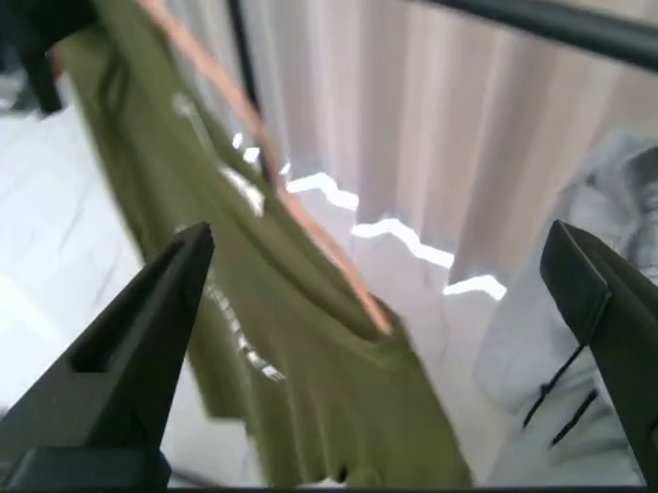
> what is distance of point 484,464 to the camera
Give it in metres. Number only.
1.110
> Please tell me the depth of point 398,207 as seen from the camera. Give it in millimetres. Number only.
1640
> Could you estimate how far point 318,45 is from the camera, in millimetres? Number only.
1413
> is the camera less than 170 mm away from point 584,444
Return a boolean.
False
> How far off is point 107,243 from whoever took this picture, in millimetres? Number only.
1736
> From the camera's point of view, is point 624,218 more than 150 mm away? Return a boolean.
True
